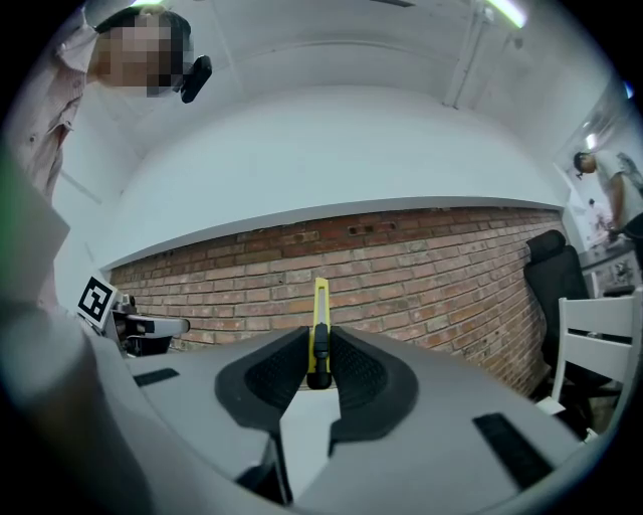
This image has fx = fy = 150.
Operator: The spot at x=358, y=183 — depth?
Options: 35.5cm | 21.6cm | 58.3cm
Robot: 58.3cm
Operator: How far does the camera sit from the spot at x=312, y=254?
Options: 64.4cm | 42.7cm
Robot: 64.4cm
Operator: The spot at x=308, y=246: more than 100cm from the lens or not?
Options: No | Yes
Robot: No
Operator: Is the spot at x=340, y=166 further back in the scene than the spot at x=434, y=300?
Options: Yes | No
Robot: Yes
